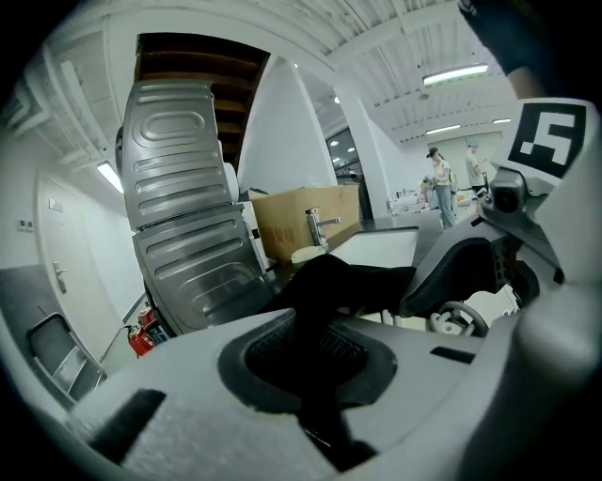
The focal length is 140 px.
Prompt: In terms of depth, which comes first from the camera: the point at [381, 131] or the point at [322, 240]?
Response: the point at [322, 240]

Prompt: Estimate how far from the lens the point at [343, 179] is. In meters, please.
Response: approximately 1.45 m

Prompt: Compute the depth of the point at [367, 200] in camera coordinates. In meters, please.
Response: approximately 1.78 m

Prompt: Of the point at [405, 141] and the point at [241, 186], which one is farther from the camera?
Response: the point at [405, 141]

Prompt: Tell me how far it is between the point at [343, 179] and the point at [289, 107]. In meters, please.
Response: approximately 0.95 m

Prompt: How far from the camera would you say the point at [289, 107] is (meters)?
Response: approximately 1.12 m

